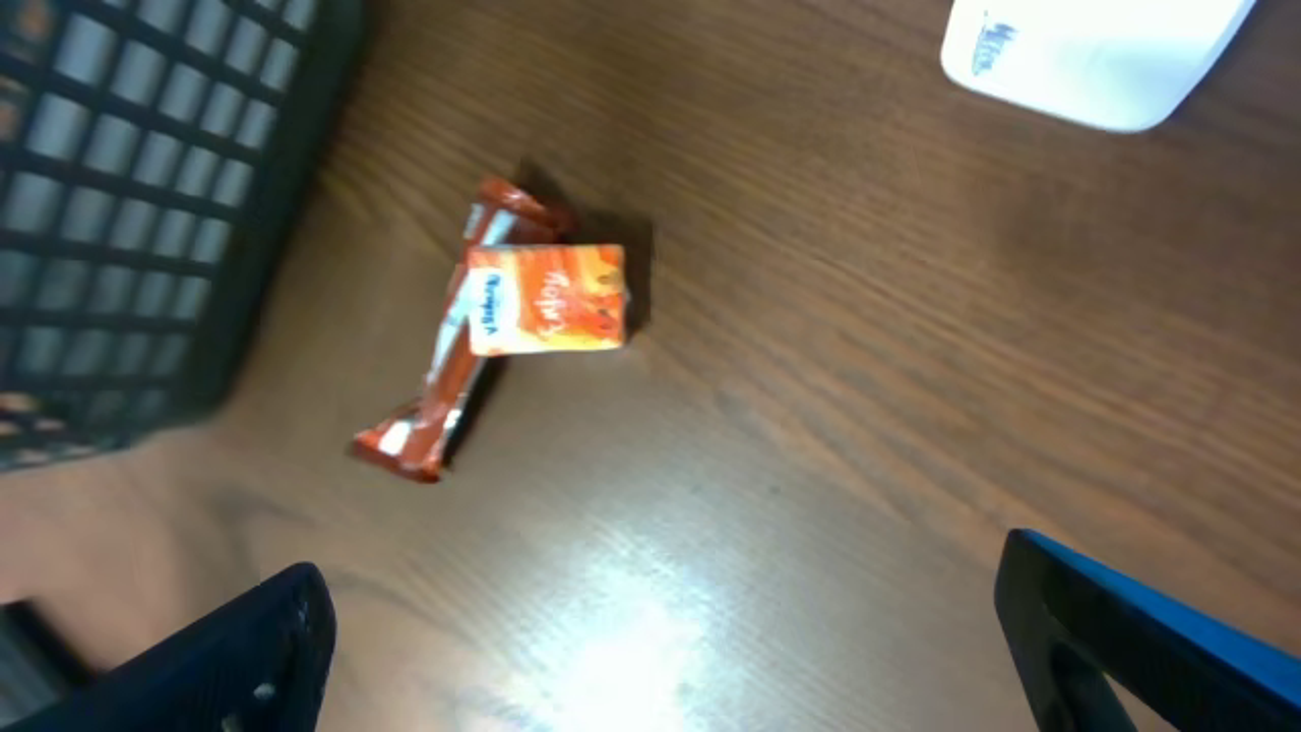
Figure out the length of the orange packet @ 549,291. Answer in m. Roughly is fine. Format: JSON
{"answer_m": 0.07}

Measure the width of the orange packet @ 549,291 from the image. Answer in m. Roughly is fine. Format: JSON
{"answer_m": 0.05}

